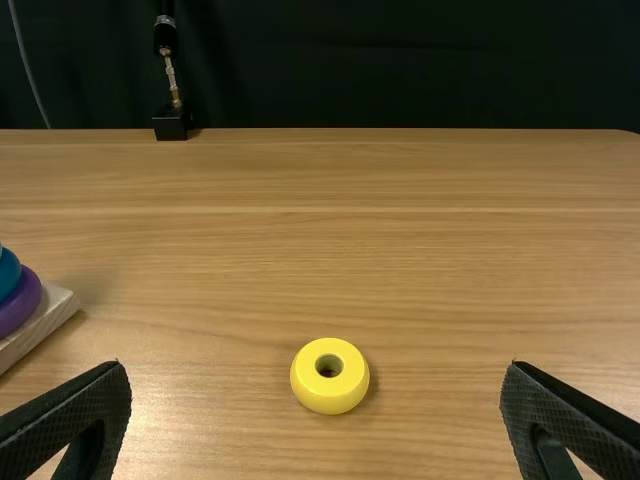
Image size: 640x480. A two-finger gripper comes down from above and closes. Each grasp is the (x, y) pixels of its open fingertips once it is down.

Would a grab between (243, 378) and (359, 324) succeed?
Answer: No

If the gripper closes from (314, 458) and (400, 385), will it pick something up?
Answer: No

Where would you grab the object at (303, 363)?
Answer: [[274, 380], [384, 385]]

